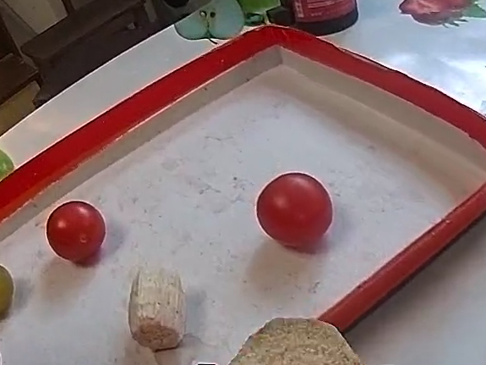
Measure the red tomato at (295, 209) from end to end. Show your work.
Actual size ≈ 3.2 cm
Edge pixels: (264, 188), (326, 230)
Size in the image = sqrt((326 - 264)^2 + (230 - 188)^2) = 75 px
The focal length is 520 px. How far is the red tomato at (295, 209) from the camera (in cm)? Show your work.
Depth = focal length * actual size / size in the image = 520 * 3.2 / 75 = 22.2 cm
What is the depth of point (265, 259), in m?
0.24
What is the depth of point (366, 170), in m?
0.26
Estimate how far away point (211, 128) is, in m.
0.31
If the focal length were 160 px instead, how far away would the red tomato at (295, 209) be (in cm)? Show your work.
Depth = focal length * actual size / size in the image = 160 * 3.2 / 75 = 6.8 cm
